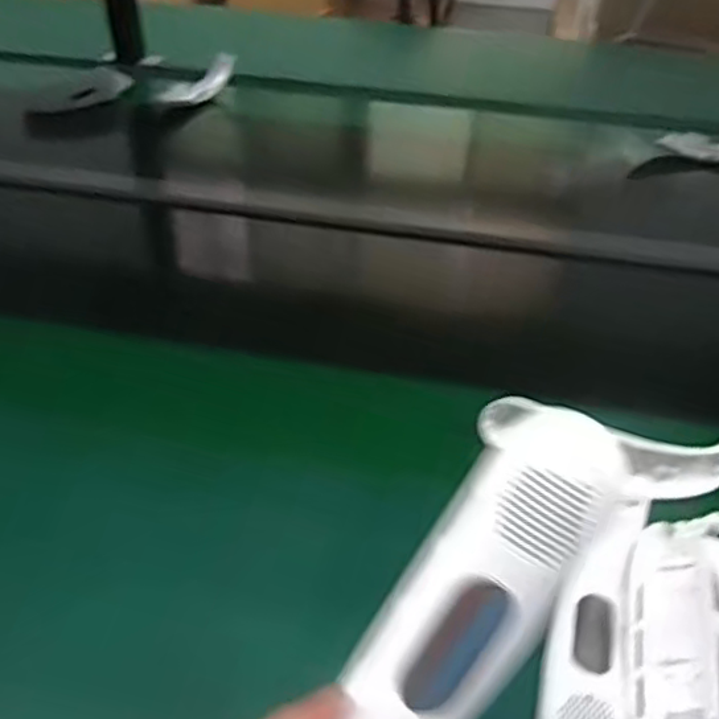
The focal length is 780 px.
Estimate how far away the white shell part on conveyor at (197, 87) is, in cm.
128.7
